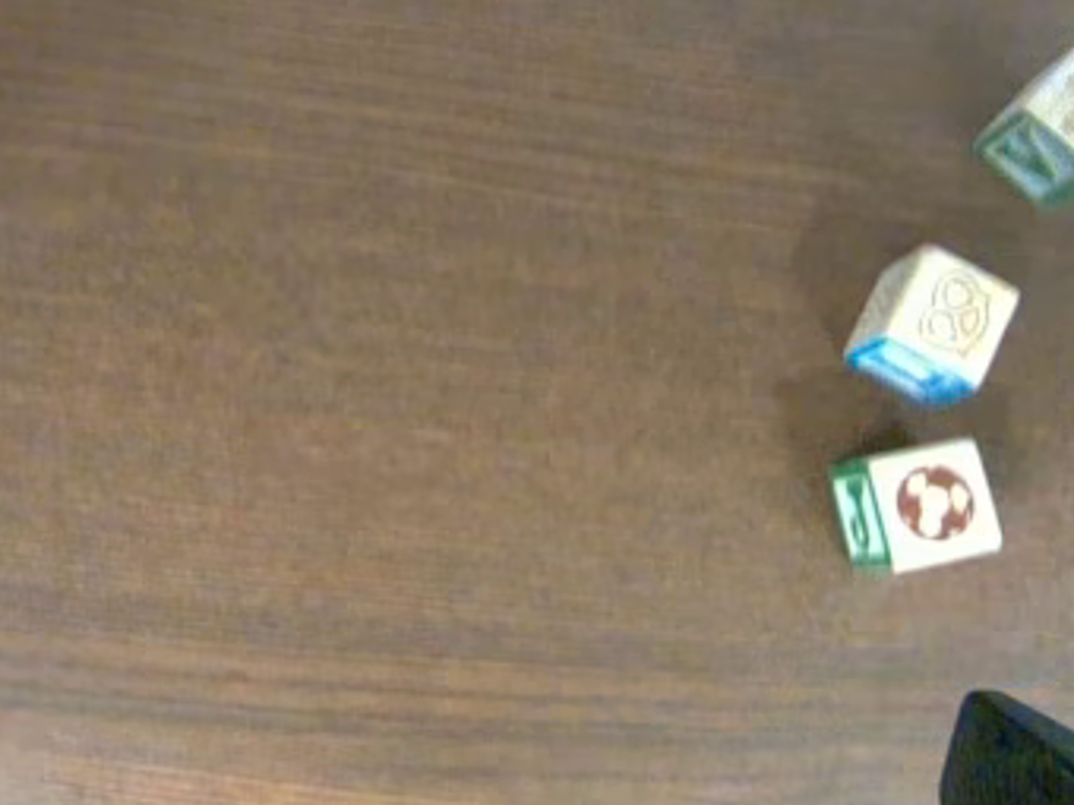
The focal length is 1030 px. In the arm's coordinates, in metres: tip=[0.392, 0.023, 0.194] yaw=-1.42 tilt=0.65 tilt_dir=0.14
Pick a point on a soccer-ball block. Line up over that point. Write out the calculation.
Soccer-ball block: pixel (914, 503)
Spot straight below the gripper: (439, 650)
Gap right in the image ≈ 0.126 m
Gap up in the image ≈ 0.042 m
Image right, in the arm's axes = (cos(yaw), sin(yaw)) = (cos(-1.42), sin(-1.42)) = (0.150, -0.989)
Image up, in the arm's axes = (-sin(yaw), cos(yaw)) = (0.989, 0.150)
Move = gap right * image right + gap up * image up = 0.126 * (0.150, -0.989) + 0.042 * (0.989, 0.150) = (0.060, -0.118) m
New position = tip + move = (0.392, 0.023) + (0.060, -0.118) = (0.452, -0.095) m
Length of the move = sqrt(0.060^2 + (-0.118)^2) = 0.132 m
Already lined up (within 0.02 m)? 0.132 >= 0.02, so no
